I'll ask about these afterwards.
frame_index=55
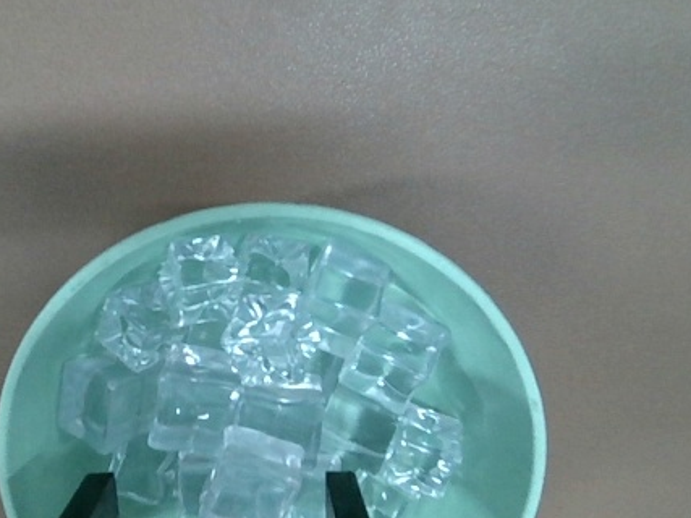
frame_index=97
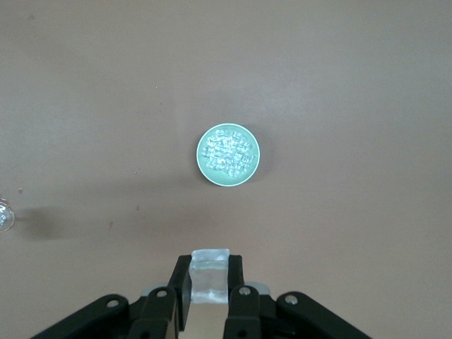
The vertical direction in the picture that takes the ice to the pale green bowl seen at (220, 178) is up.
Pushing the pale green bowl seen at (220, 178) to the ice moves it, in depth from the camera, closer
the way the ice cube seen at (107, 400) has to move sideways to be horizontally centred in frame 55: right.
